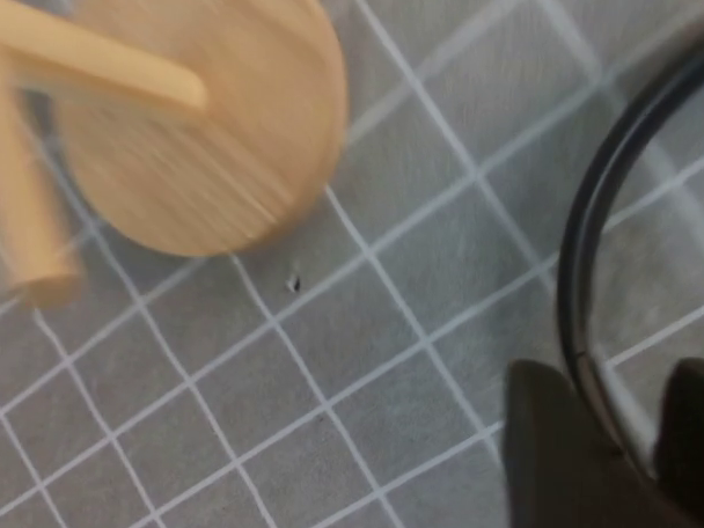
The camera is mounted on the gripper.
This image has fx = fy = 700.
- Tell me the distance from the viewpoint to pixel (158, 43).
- 0.268 metres.
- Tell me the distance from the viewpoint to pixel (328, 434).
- 0.276 metres.
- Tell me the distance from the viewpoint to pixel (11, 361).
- 0.325 metres.
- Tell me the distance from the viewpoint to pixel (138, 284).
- 0.302 metres.
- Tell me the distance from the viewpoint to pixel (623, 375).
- 0.240 metres.
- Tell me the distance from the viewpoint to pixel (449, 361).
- 0.260 metres.
